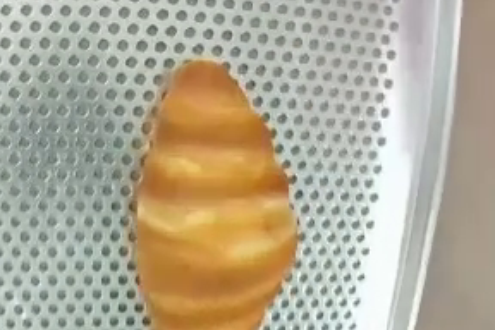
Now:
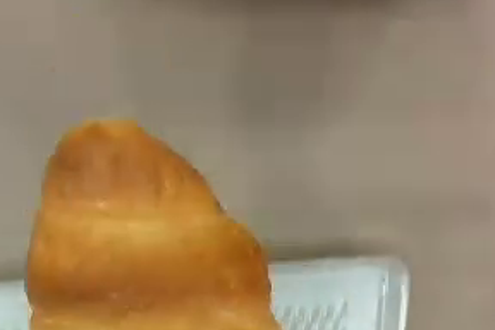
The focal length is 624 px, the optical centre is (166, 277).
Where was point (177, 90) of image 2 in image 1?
out of view
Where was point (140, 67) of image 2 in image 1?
out of view
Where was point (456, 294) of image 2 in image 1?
out of view
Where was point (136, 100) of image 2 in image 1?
out of view
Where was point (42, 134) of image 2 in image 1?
out of view
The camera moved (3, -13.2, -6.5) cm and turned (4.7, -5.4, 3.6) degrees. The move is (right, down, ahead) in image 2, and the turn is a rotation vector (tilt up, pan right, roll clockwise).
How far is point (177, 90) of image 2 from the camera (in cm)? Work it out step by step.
Same point in image 1: out of view, so can't triangulate
Depth by eye ≈ 28.3 cm
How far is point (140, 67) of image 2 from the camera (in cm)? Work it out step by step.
Same point in image 1: out of view, so can't triangulate
Depth by eye ≈ 27.9 cm
